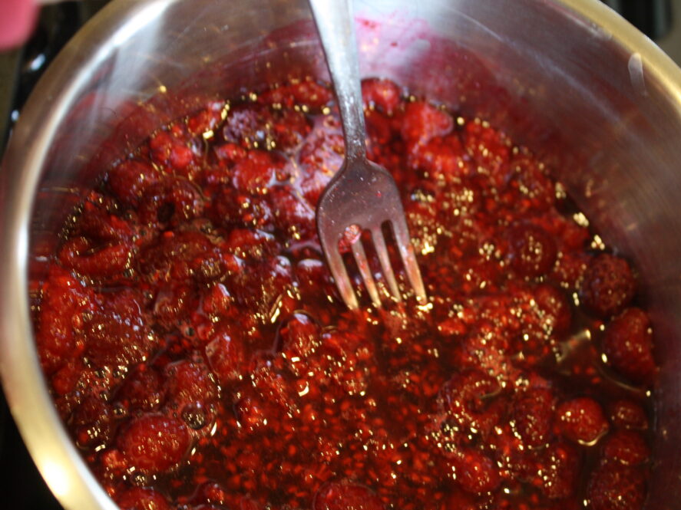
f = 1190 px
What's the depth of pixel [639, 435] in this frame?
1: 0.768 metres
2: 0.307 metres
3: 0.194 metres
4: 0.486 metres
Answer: 2
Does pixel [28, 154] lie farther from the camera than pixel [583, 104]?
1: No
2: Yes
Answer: 1
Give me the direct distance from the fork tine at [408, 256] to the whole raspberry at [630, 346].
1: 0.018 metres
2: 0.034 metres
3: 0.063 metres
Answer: 3
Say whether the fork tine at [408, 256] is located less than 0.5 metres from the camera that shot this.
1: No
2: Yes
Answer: 2
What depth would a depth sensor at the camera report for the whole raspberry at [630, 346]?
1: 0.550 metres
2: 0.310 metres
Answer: 2
